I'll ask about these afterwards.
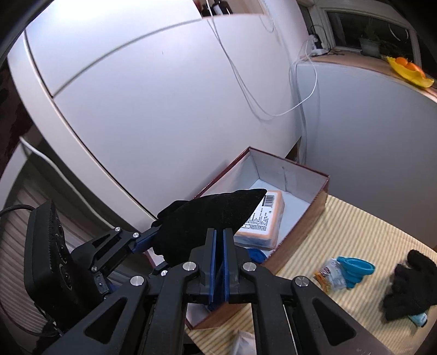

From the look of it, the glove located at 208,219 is 5.8 in from the camera.
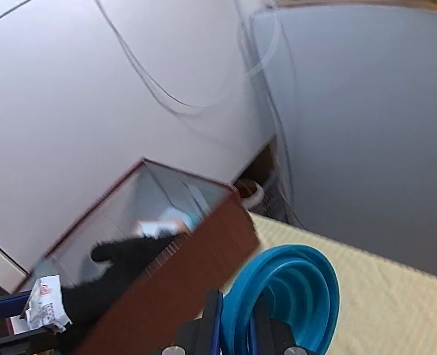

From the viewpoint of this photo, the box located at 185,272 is 10.5 in away.
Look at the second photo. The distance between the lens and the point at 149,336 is 9.9 in.
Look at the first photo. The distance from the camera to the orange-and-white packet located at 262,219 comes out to 11.6 in.
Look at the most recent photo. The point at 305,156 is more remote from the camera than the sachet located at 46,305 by 22.8 in.
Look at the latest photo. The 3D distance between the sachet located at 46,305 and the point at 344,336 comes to 10.3 in.
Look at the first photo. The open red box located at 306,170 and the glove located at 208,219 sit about 8.1 in from each other.
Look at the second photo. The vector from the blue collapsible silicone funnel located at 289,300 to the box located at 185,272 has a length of 6.5 in.
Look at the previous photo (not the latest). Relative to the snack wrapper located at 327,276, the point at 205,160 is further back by 6.2 in.
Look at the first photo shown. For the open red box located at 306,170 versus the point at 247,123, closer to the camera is the open red box located at 306,170.
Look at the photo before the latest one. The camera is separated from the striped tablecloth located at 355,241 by 9.0 in.
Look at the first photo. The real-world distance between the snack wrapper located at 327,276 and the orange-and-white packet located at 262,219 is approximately 6.2 in.
